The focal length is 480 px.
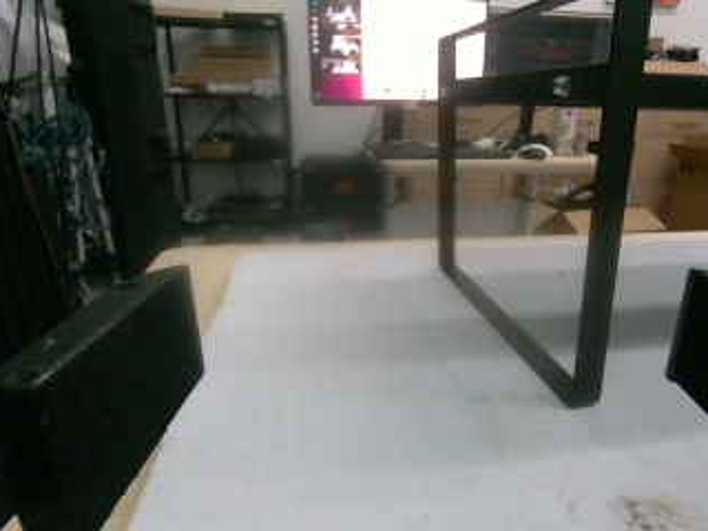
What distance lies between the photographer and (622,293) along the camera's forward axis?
1.167ft

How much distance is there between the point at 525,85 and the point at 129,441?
0.228 meters

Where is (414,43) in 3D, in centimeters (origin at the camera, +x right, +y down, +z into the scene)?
(20.5, -74.6, 159.8)

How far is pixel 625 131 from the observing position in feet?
0.577

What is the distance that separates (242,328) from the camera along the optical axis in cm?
31.1

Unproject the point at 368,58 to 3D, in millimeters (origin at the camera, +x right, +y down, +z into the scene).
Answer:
(50, -688, 1596)

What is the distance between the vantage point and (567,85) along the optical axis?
0.630 feet

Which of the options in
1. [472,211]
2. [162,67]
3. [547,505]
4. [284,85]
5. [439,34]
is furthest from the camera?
[162,67]

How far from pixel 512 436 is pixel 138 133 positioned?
2.208m

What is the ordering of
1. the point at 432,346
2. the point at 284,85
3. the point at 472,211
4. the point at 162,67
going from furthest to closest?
the point at 162,67 > the point at 284,85 > the point at 472,211 > the point at 432,346

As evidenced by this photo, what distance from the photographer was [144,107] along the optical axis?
2.096 meters

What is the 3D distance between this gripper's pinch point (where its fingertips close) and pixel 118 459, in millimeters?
69

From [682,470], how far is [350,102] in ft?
5.207

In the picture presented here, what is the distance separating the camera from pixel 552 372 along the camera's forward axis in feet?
0.787

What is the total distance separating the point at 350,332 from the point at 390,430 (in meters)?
0.095

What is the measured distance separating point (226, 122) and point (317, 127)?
561 millimetres

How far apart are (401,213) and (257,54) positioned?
1.549 metres

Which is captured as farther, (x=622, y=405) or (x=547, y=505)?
(x=622, y=405)

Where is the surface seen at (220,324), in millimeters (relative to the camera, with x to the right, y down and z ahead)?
(-86, 38, 316)

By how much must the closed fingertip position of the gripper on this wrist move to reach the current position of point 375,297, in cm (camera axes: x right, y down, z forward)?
(-0.1, 1.6, 23.9)

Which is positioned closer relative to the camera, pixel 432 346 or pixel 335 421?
pixel 335 421

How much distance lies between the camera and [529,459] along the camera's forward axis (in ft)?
0.631

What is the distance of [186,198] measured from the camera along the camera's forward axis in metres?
3.086

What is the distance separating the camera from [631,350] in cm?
27.2

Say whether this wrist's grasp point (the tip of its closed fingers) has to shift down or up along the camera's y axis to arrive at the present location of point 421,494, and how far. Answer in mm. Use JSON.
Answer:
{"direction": "down", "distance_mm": 78}

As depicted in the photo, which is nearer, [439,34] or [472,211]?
[472,211]

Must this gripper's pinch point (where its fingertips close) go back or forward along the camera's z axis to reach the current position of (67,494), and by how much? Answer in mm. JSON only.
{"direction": "back", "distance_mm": 54}
